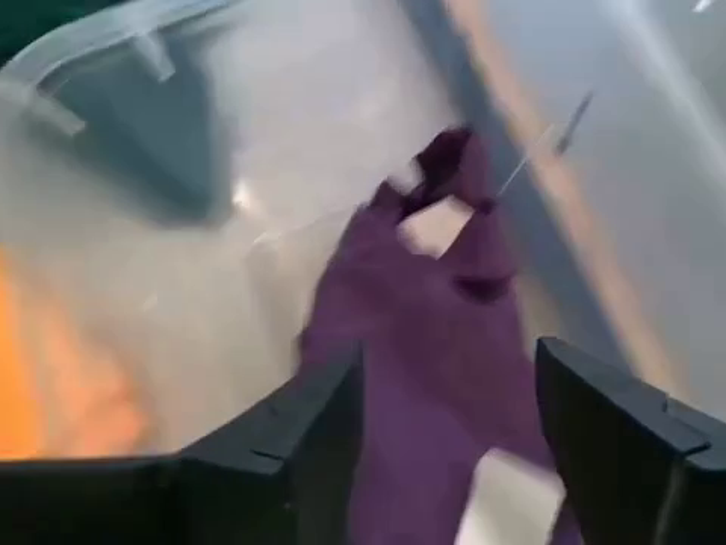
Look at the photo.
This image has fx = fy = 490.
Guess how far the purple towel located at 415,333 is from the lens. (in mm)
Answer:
Around 209 millimetres.
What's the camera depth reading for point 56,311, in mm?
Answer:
About 271 millimetres from the camera.
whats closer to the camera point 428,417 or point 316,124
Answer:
Point 428,417.
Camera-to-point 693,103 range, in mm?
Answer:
Maybe 276 millimetres.
